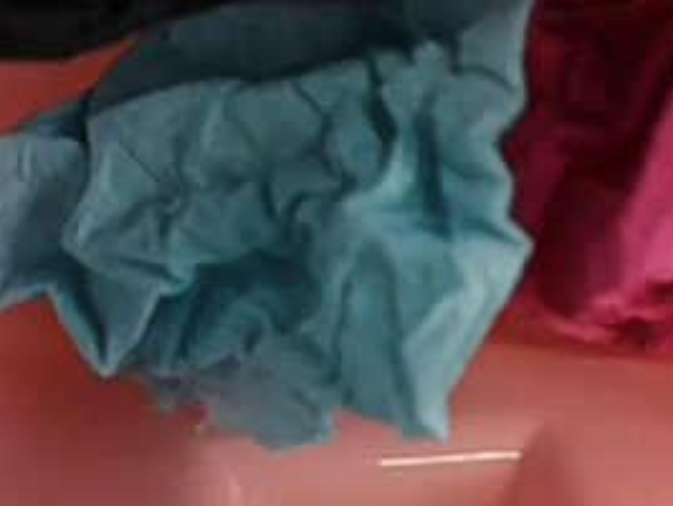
How far away from the viewer does the spot at (492, 266) sit?
A: 5.7cm B: 10.1cm
Answer:
A
How far away from the viewer does the spot at (517, 471) sit?
A: 6.9cm B: 10.2cm
Answer:
A
How far away from the viewer does the spot at (51, 355) sit?
A: 7.8cm B: 4.3cm C: 2.3cm
Answer:
A
How far away from the viewer does the spot at (251, 378) sit?
A: 6.4cm B: 1.2cm C: 3.7cm D: 2.1cm
Answer:
A
How far away from the viewer does the spot at (249, 158) sit?
A: 12.6cm B: 5.8cm
Answer:
B
How far away from the viewer does the spot at (64, 380) sit?
A: 12.4cm B: 7.5cm
Answer:
B
